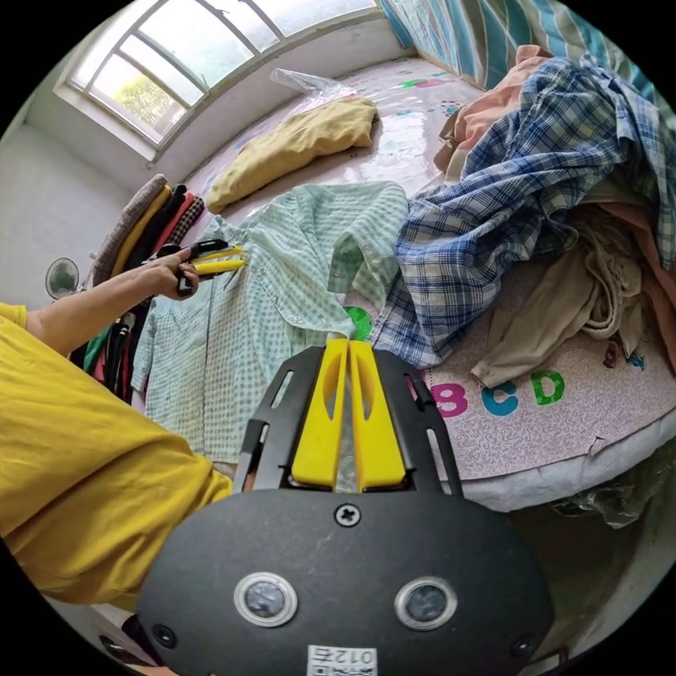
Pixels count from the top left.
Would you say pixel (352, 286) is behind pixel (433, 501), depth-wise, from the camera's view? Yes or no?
Yes.
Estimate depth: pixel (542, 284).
217 mm.
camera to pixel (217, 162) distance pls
1155 mm.
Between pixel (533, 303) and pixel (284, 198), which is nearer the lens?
Pixel (533, 303).
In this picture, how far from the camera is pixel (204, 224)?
801 mm.
